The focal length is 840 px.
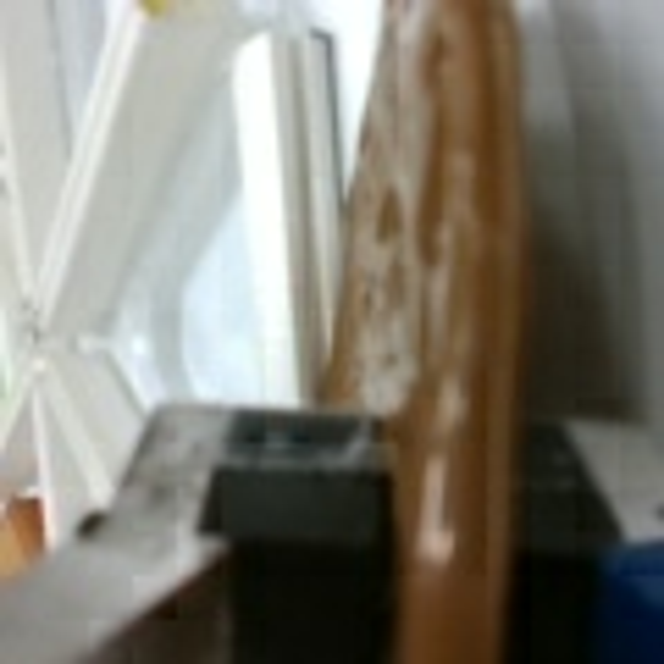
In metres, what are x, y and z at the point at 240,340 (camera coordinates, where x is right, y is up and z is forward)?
(-0.018, 0.003, 0.131)

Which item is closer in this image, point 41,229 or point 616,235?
point 616,235

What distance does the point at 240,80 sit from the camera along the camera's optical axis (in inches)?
3.82

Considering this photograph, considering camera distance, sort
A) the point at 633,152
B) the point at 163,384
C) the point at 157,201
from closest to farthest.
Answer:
1. the point at 633,152
2. the point at 157,201
3. the point at 163,384

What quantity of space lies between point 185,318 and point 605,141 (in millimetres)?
93

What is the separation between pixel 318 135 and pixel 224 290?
4.2 centimetres

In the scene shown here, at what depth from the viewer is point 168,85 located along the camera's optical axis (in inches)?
4.33

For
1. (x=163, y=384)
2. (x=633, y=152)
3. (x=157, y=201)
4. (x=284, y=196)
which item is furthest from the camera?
(x=163, y=384)

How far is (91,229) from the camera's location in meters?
0.13

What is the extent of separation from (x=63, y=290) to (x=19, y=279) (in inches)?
1.32

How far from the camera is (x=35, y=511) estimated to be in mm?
221

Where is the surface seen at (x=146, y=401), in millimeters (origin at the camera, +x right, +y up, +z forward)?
(-38, -8, 150)

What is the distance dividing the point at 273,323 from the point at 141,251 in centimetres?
3.5

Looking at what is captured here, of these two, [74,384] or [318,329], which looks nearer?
[318,329]

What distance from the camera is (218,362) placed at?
0.14 m

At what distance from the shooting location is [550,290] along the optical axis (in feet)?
0.24

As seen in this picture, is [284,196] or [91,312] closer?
[284,196]

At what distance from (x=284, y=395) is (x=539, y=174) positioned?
43 millimetres

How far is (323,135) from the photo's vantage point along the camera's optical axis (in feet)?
0.32

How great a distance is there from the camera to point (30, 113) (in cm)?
15.8

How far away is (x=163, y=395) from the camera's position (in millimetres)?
149

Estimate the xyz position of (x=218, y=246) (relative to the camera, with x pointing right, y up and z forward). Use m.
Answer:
(-0.021, 0.017, 0.125)
